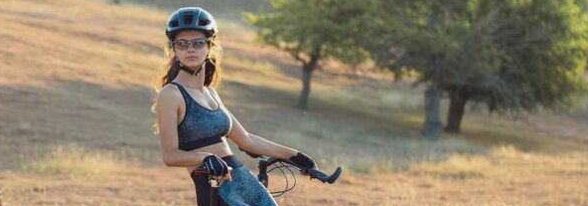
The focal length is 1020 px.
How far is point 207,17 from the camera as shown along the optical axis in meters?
5.32

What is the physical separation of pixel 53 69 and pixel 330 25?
35.5ft

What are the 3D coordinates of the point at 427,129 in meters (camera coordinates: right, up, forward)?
(5.12, -1.03, 38.94)

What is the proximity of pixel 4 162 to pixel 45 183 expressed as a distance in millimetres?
4424

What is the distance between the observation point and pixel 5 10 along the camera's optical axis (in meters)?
50.1

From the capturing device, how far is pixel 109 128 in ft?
90.6

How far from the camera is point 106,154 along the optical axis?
22.4 metres

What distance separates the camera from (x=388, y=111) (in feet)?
154

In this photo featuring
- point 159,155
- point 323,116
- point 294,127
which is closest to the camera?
point 159,155

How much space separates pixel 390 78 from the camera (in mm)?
57314

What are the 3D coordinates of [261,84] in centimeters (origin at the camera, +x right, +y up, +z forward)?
(-148, 87, 4676)

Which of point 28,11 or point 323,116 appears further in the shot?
point 28,11

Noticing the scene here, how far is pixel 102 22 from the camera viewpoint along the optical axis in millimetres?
54941

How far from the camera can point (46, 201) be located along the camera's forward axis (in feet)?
43.8

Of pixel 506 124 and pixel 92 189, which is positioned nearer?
pixel 92 189

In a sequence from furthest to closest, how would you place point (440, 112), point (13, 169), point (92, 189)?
point (440, 112) → point (13, 169) → point (92, 189)

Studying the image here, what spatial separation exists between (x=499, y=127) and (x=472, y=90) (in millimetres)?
6303

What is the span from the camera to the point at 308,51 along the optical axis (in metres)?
41.2

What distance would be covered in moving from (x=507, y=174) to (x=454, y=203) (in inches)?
302

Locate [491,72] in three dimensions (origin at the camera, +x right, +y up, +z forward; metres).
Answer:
(7.26, 1.13, 37.40)

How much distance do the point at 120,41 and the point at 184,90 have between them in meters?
43.9

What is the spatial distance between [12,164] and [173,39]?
1548 cm

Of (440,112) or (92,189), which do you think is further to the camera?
(440,112)
